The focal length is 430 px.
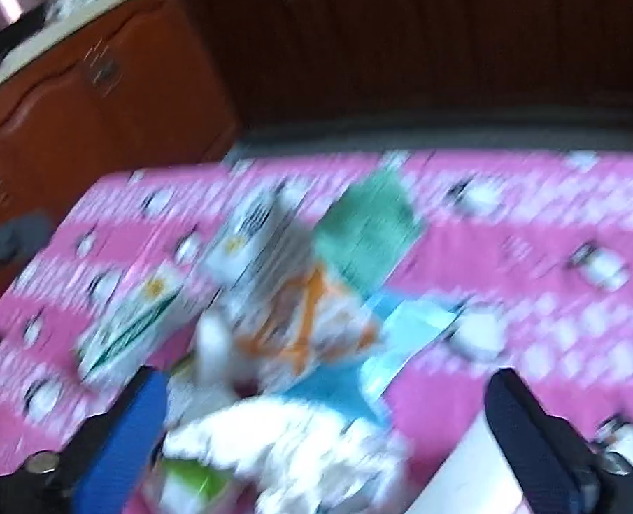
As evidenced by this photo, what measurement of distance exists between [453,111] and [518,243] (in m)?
1.102

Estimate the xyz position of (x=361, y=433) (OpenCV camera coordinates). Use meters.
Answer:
(0.023, 0.092, 0.210)

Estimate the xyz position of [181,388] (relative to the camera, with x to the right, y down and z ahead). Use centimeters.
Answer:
(-9.4, 9.2, 28.1)

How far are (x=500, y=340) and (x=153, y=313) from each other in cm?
26.3

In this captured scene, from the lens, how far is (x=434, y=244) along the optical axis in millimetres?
335

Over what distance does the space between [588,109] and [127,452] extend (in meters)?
1.431

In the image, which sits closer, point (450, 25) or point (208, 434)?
point (208, 434)

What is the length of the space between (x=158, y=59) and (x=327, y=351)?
1.232 metres

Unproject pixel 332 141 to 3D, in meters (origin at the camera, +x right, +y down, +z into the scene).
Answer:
(0.056, -0.403, 1.476)

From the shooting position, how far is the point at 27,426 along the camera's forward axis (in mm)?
324

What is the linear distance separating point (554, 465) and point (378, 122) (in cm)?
142.1

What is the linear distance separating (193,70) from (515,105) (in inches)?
41.07

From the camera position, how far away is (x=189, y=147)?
1327mm

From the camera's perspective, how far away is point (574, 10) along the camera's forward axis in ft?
2.892

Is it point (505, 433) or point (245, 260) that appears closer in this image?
point (505, 433)

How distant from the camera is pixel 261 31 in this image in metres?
1.238

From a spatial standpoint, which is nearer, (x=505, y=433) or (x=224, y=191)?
(x=505, y=433)

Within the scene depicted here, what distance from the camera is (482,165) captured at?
38.0 cm

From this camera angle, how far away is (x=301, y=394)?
0.246 m

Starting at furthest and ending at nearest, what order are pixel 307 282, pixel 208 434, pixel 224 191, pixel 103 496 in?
pixel 224 191, pixel 307 282, pixel 208 434, pixel 103 496

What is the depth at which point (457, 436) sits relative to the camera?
0.755 feet

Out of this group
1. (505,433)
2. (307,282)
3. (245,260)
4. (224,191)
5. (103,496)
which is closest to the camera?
(103,496)

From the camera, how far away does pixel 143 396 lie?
97 mm
